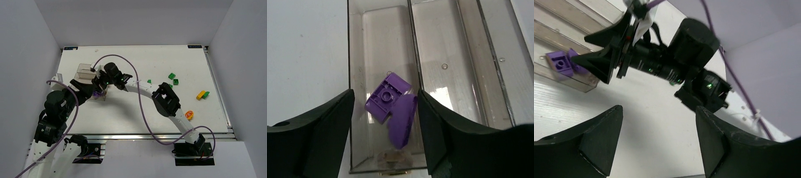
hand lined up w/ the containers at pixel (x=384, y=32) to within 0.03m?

No.

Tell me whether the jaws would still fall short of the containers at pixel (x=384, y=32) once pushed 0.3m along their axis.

No.

